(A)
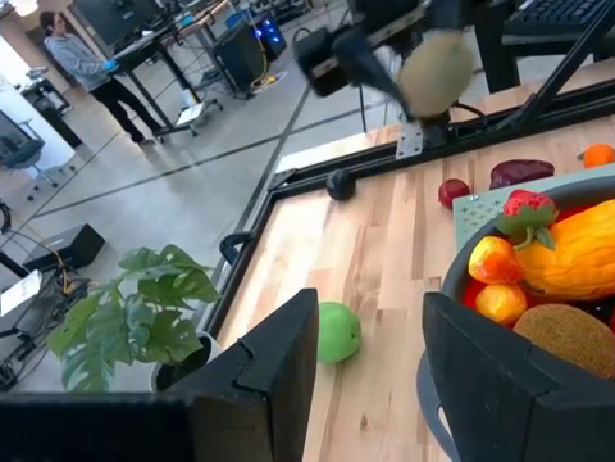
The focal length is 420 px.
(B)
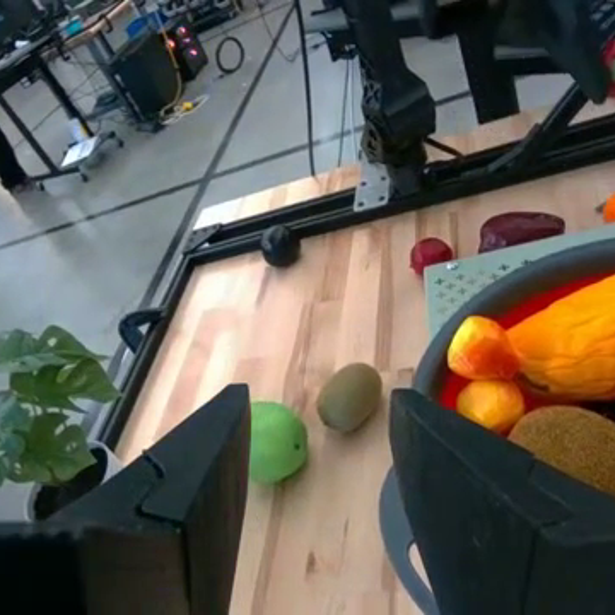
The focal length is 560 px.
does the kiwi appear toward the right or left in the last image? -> right
